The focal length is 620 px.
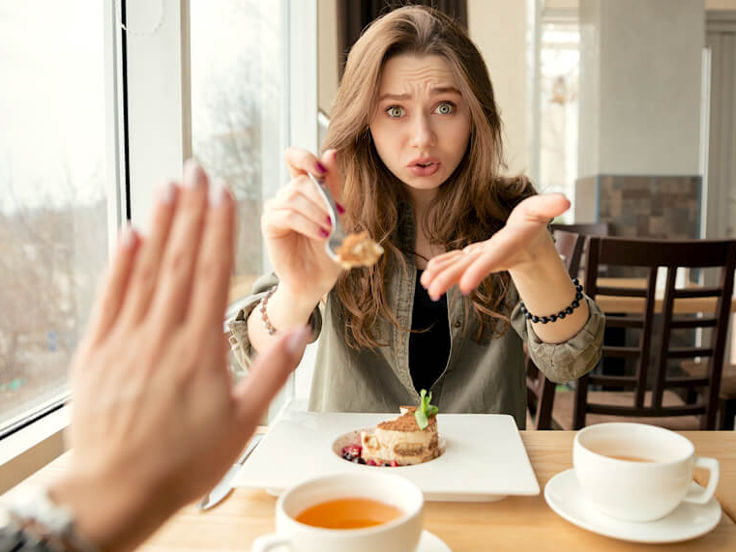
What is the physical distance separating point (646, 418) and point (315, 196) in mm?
1557

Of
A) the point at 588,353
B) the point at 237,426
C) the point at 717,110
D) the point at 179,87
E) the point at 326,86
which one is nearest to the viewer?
the point at 237,426

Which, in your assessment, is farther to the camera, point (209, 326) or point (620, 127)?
point (620, 127)

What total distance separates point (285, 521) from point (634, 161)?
4035 millimetres

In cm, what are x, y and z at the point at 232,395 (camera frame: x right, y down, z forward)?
(-8, 7, 37)

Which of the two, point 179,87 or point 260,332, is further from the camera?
point 179,87

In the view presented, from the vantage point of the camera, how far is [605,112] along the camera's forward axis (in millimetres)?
3990

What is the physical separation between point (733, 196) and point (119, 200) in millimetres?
4524

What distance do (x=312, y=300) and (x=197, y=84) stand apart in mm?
1051

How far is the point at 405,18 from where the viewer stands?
4.25ft

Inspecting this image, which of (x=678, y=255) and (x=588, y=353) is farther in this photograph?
(x=678, y=255)

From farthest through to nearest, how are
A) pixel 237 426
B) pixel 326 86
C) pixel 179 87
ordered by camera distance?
pixel 326 86 → pixel 179 87 → pixel 237 426

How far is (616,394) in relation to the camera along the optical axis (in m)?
2.14

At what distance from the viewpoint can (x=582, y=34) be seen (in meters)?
4.30

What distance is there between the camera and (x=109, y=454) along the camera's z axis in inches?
13.5

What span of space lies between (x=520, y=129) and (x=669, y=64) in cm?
112

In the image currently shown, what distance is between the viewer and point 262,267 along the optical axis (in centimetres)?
275

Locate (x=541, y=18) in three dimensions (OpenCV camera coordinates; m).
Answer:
(1.29, -1.91, 4.56)

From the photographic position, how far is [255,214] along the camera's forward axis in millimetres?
2571

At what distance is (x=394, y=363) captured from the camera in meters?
1.38

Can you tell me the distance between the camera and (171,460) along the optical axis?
349 mm

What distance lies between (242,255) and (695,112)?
3.17 m

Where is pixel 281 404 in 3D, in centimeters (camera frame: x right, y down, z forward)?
(-40, 60, 293)
